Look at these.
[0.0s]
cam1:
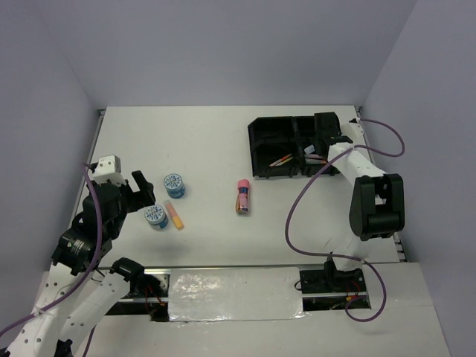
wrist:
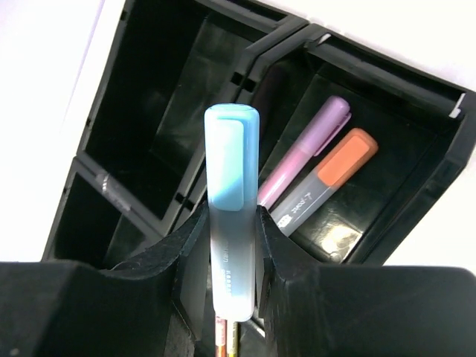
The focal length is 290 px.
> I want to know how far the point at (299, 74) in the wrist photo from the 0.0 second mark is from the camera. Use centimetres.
roughly 20.8 cm
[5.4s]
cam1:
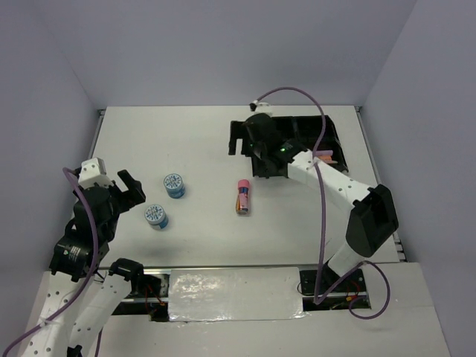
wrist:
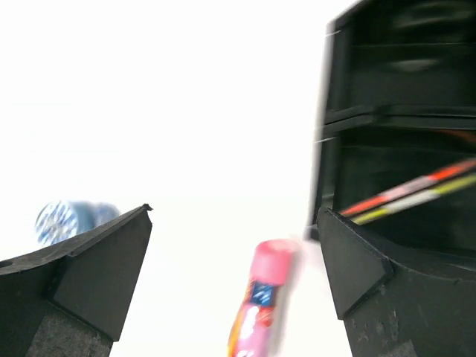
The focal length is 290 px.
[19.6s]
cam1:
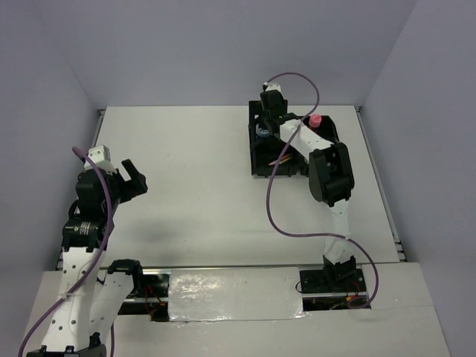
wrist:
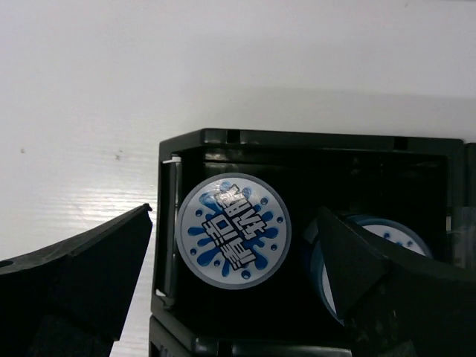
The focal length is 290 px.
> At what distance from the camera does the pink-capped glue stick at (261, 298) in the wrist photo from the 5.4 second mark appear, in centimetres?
roughly 29.3 cm
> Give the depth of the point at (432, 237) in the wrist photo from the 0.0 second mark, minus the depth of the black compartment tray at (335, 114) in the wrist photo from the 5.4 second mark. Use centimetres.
-8.8 cm
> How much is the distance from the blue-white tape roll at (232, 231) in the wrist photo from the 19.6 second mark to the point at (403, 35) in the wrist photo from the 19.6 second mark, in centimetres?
roughly 21.8 cm
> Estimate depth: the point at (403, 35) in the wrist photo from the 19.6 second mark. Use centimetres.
roughly 24.0 cm
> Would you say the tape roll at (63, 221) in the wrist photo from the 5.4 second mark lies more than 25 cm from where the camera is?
yes
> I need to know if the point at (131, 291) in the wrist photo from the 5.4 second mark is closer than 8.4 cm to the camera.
no
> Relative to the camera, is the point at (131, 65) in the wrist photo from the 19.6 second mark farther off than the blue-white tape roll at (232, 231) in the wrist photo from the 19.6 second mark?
yes
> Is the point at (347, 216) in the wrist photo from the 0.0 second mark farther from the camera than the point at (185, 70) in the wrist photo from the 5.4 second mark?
no
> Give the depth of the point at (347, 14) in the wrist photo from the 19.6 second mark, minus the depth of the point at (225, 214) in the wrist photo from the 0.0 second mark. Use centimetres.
11.2 cm
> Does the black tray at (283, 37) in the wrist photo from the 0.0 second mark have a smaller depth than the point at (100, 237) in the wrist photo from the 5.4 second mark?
no
